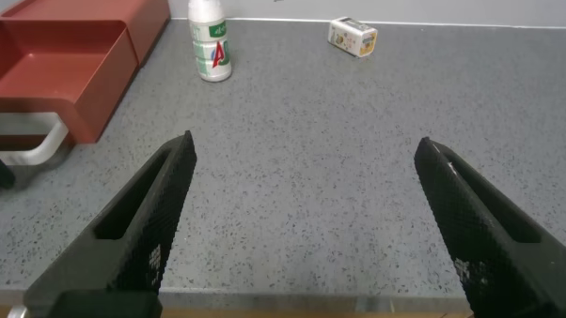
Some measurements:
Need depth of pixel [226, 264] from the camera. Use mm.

Roughly 264 mm.

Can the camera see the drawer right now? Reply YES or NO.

YES.

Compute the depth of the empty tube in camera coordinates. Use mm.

No empty tube visible.

